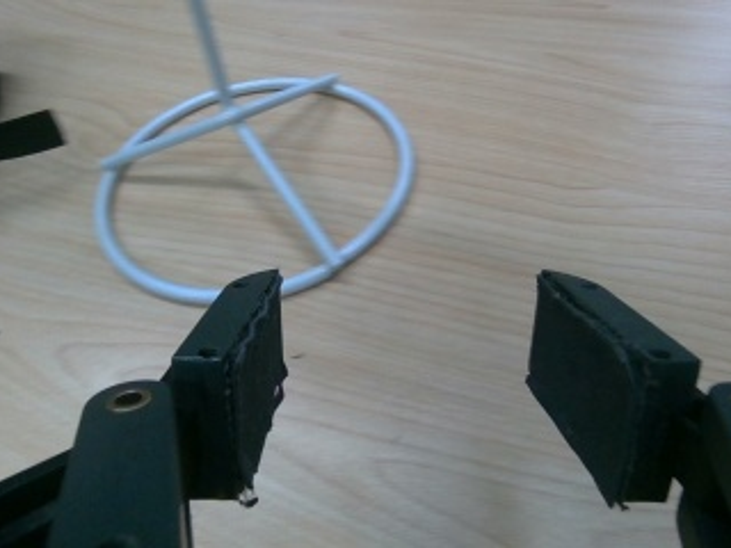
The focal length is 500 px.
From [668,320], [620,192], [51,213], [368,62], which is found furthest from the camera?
[368,62]

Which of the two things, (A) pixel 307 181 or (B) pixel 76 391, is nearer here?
(B) pixel 76 391

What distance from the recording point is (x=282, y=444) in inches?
5.72

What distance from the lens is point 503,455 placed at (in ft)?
0.452

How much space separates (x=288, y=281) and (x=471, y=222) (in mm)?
73

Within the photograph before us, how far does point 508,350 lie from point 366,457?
0.055 metres

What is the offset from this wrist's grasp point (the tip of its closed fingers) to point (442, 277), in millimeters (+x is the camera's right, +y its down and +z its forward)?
(18, -5, 63)

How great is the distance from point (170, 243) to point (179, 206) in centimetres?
2.0

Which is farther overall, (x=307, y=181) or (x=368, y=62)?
(x=368, y=62)

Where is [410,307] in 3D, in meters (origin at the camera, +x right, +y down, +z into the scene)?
(0.015, 0.011, 0.170)

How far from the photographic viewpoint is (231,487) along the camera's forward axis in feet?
0.239

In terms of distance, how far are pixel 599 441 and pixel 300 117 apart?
20.2cm

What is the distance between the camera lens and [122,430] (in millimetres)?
60

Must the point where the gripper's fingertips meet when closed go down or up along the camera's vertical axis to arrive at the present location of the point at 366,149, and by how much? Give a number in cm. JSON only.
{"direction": "up", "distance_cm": 6.2}

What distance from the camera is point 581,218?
18.6cm

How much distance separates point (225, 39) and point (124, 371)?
0.213 m

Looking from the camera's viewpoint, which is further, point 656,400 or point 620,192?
point 620,192

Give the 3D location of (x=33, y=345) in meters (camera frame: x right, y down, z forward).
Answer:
(-0.117, 0.025, 0.173)

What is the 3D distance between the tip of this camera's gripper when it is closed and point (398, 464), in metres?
0.054

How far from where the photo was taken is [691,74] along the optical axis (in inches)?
9.20

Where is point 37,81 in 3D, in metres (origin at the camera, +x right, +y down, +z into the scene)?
(-0.188, -0.111, 0.283)

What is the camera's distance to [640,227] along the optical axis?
0.181m

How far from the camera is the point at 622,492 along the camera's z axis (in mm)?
74

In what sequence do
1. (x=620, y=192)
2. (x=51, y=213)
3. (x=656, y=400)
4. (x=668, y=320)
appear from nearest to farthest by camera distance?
1. (x=656, y=400)
2. (x=668, y=320)
3. (x=620, y=192)
4. (x=51, y=213)

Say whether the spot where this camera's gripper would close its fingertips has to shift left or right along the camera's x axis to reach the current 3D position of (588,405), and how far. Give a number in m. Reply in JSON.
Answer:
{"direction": "right", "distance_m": 0.028}

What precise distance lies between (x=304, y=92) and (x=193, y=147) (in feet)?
0.192

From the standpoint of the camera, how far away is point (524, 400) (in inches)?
5.78
